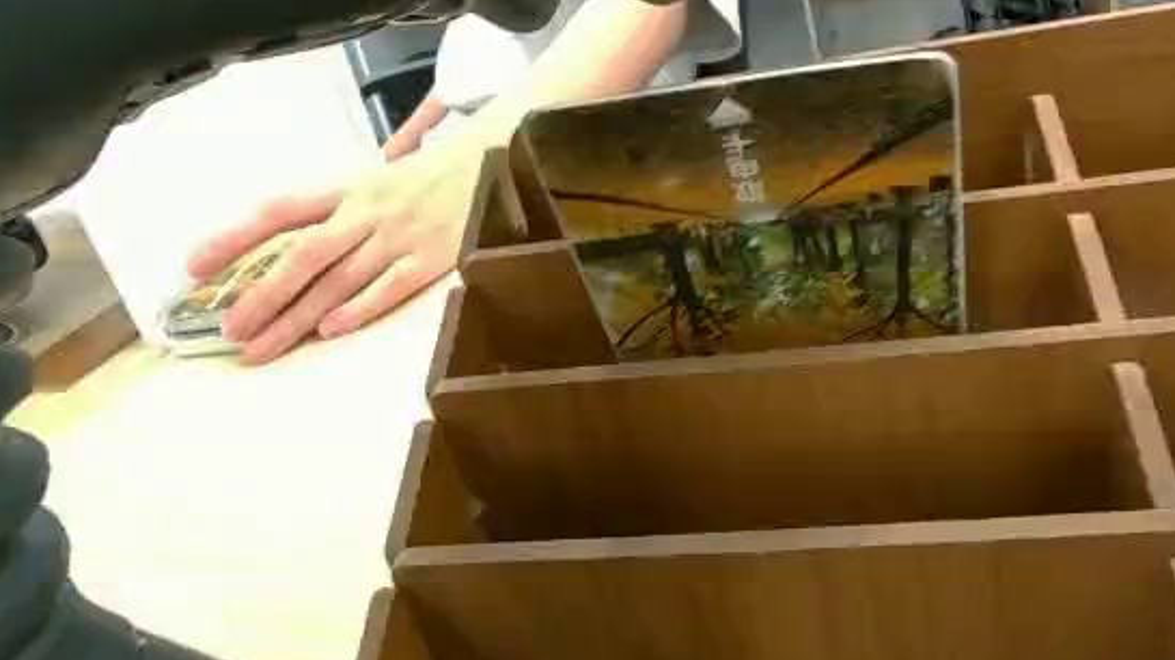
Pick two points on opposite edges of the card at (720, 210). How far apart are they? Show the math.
Real size ≈ 5.3 cm
Endpoints: (562, 224), (957, 191)
Size in the image = √((957 - 562)² + (224 - 191)²) = 396 px
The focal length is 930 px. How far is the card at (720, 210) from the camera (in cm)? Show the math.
Distance = focal length × real size / size in the image = 930 × 5.3 / 396 = 12.4 cm
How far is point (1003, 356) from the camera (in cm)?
12.3
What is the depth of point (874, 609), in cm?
11.4
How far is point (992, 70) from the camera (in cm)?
15.8
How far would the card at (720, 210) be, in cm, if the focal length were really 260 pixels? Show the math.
Distance = focal length × real size / size in the image = 260 × 5.3 / 396 = 3.5 cm
